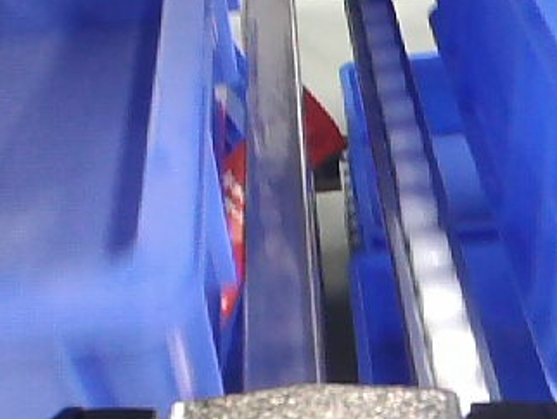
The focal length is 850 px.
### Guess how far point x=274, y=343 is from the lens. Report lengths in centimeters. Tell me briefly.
Point x=274, y=343 appears at a camera distance of 38.4 cm.

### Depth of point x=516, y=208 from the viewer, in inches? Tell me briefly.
From where the picture was taken, point x=516, y=208 is about 17.9 in away.

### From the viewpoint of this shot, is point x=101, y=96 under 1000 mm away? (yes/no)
Yes

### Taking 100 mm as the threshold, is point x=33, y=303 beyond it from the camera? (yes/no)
Yes

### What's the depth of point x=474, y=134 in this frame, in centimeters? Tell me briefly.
Point x=474, y=134 has a depth from the camera of 54.3 cm.

